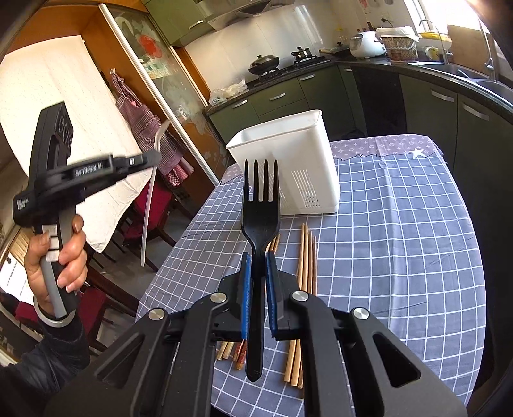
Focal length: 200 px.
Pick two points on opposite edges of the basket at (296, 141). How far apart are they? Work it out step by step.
True span ≈ 16.0 cm
Edges: (271, 120), (295, 214)
Apparent span = sqrt((295 - 271)^2 + (214 - 120)^2) = 97 px
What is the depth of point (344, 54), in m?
1.225
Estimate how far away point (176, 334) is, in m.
0.061
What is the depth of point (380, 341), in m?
0.050
